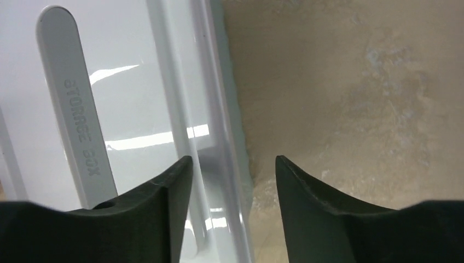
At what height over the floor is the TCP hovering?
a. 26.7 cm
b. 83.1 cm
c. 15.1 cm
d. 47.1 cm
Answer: c.
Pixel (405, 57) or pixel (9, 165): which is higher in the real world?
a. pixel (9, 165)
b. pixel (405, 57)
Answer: a.
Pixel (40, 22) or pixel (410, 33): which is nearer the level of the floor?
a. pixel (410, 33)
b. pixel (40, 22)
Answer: a.
